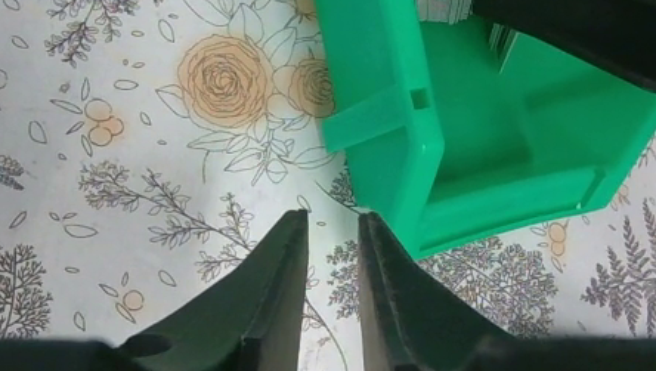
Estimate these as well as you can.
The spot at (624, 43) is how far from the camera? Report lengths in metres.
It's about 0.190 metres away.

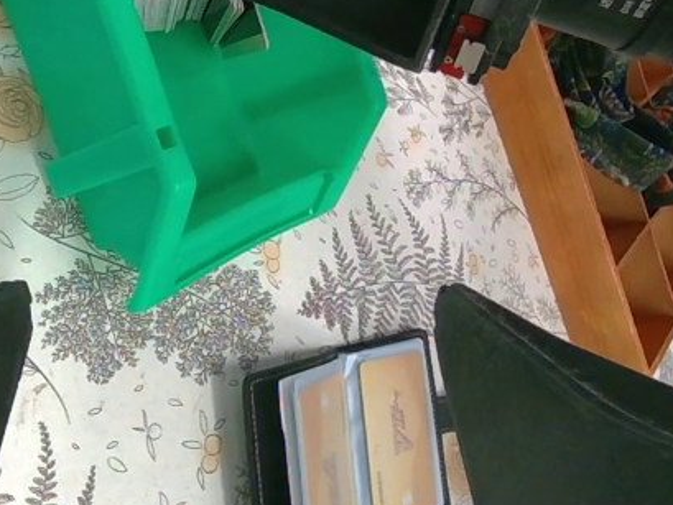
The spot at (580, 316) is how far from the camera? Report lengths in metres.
It's about 0.559 metres away.

